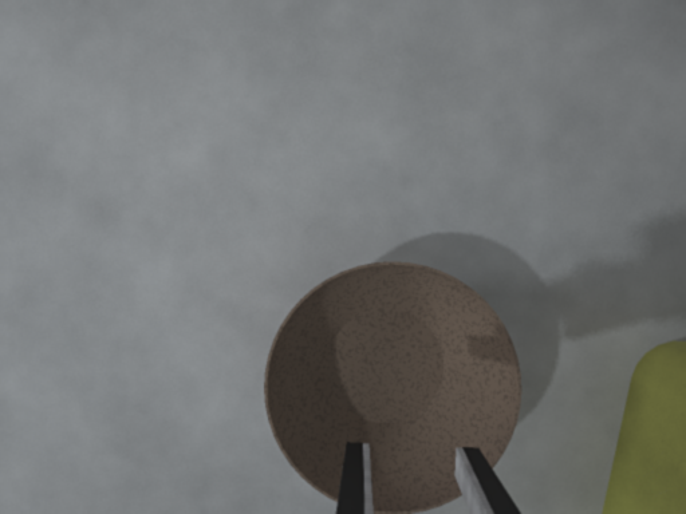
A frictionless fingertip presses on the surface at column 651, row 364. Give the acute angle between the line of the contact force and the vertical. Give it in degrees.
about 90 deg
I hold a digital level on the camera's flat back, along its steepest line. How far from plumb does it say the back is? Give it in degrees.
about 88 deg
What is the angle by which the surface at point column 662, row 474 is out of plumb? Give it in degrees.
about 0 deg
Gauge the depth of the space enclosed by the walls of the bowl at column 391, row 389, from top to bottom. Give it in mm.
about 32 mm
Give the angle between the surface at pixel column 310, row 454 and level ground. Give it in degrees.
about 61 deg
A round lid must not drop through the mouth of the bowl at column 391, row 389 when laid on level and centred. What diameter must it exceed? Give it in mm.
about 111 mm
